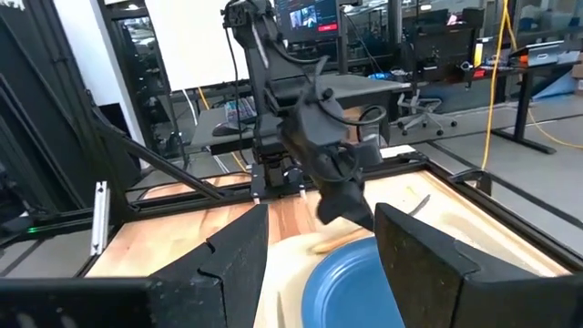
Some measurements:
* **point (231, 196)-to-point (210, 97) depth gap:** 2489 mm.
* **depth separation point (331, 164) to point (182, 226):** 231 mm.
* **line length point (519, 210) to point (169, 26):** 3301 mm.
